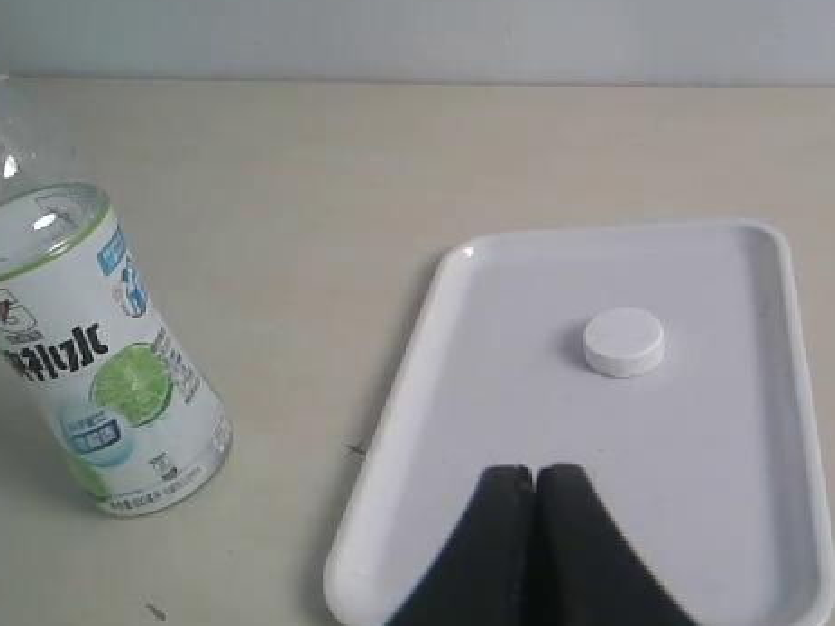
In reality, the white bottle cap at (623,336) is 3.9 centimeters wide.
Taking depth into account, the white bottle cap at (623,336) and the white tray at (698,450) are 7.2 centimeters apart.
